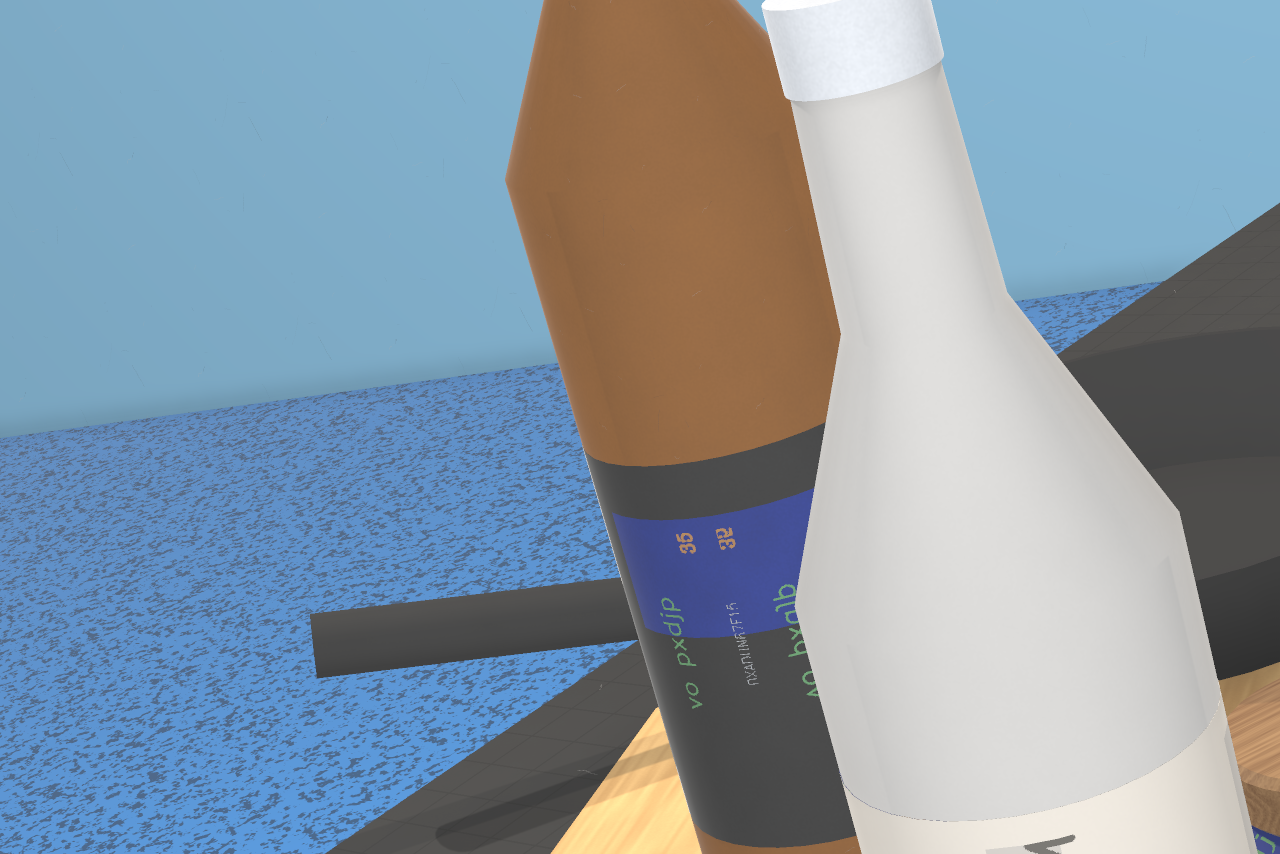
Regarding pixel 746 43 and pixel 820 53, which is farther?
pixel 746 43

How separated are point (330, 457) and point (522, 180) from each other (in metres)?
2.951

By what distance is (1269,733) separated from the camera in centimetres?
64.3

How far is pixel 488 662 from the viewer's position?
9.433 feet

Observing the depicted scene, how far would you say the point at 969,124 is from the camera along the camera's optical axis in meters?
3.469

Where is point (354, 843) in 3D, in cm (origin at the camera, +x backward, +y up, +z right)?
(-98.1, -14.0, -9.6)

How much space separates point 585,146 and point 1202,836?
274mm

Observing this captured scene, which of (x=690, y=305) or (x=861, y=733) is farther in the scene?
(x=690, y=305)

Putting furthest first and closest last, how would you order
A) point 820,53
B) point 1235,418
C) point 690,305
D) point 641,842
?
1. point 1235,418
2. point 641,842
3. point 690,305
4. point 820,53

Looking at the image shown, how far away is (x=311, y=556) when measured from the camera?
3.337m

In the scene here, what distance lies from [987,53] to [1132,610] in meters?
2.948

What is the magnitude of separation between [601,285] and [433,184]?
10.029 ft

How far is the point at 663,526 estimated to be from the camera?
77.7 cm

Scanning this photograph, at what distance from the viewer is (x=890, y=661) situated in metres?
0.536

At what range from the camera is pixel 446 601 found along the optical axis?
0.979 meters

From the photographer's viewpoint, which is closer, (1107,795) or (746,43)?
(1107,795)

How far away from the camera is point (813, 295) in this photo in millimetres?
760

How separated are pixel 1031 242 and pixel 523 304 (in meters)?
0.697

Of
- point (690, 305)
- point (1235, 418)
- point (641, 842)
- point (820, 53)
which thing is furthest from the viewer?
point (1235, 418)

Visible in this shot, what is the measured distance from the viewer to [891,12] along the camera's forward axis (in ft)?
1.695

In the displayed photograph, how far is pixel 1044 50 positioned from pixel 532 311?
78.9cm

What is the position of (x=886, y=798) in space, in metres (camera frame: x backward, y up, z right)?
(-0.552, -0.070, 0.047)

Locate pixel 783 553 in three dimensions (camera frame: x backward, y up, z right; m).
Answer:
(-0.770, -0.033, 0.038)
